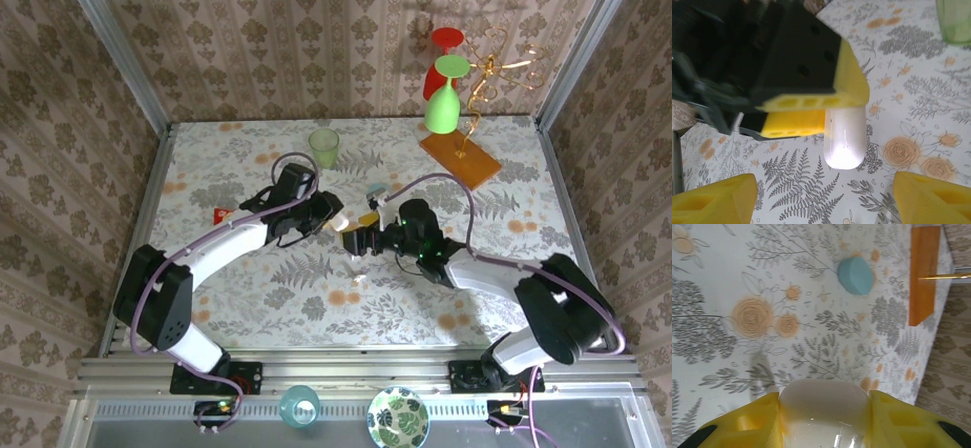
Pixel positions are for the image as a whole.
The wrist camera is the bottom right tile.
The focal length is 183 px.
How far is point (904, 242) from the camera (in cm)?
36.0
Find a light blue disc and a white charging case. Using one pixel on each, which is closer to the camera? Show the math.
Light blue disc: at (855, 275), depth ~ 24.1 cm
White charging case: at (824, 410), depth ~ 7.6 cm
Depths: 7.6 < 24.1
Answer: white charging case
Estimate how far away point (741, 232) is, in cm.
16.2
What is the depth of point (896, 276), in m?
0.36
